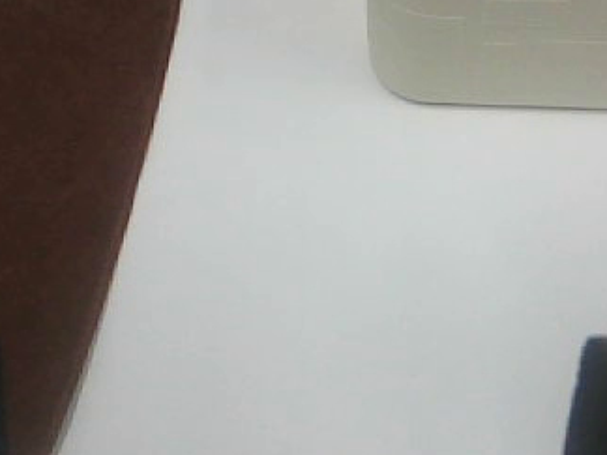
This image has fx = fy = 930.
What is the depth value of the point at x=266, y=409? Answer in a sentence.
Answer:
The camera is separated from the point at x=266, y=409 by 377 mm.
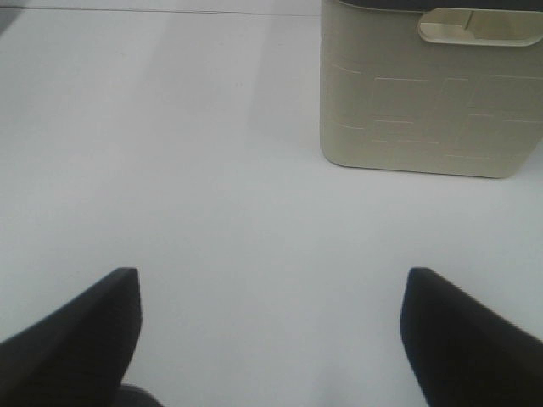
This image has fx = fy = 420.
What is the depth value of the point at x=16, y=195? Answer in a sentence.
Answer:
The camera is separated from the point at x=16, y=195 by 448 mm.
